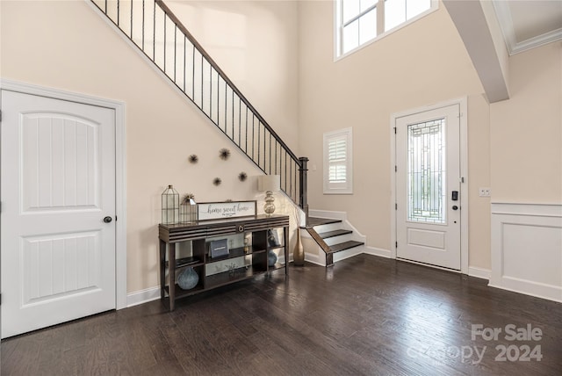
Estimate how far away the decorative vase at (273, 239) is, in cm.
379.7
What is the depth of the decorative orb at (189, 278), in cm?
285.0
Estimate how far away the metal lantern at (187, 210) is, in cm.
306.6
